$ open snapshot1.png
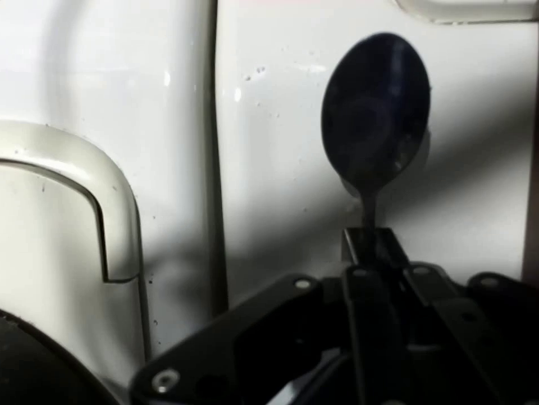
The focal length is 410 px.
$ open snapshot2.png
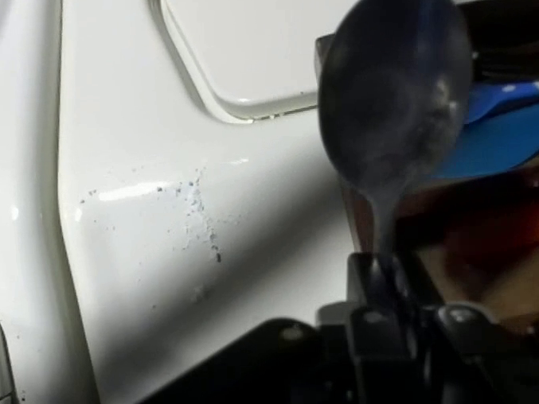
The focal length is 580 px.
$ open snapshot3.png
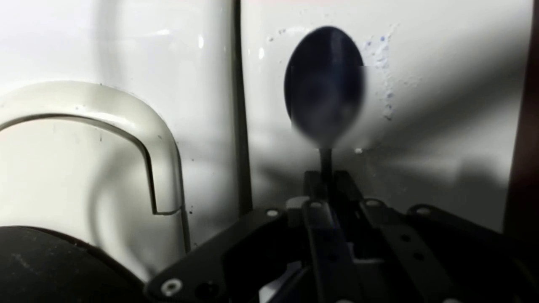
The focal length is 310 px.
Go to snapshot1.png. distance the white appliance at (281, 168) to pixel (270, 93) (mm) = 32
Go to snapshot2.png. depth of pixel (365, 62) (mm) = 141
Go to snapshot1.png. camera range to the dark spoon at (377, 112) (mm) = 140
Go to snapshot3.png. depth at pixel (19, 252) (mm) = 141
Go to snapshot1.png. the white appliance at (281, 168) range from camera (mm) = 181
